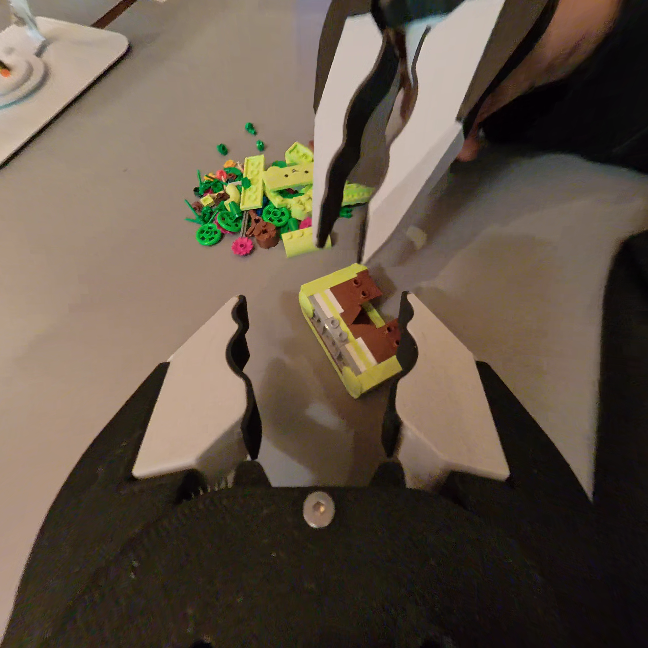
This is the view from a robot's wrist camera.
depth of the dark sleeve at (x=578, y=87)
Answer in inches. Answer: 6.6 inches
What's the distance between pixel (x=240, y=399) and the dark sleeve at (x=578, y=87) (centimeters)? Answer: 26.1 centimeters
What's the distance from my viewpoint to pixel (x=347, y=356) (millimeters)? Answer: 133 millimeters
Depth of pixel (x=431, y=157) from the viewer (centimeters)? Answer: 10.9 centimeters
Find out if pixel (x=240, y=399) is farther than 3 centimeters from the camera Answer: yes
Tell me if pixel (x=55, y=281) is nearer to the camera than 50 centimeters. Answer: yes
